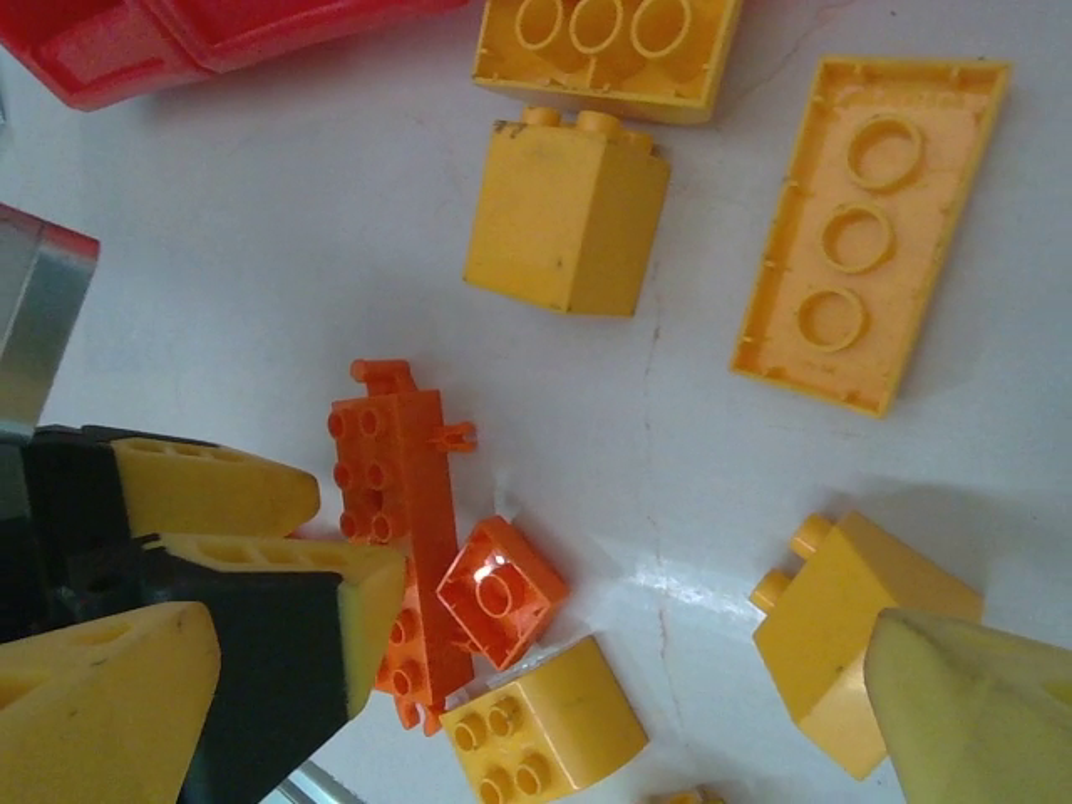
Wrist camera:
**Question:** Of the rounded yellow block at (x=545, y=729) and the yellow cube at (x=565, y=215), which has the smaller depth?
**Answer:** yellow cube

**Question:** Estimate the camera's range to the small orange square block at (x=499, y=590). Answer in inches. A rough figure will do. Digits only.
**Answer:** 8

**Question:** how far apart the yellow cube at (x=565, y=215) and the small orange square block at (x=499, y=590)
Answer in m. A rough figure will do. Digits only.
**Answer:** 0.11

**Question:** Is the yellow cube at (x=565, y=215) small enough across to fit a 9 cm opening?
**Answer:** Yep.

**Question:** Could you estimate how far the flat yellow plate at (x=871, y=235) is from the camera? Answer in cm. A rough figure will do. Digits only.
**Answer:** 13

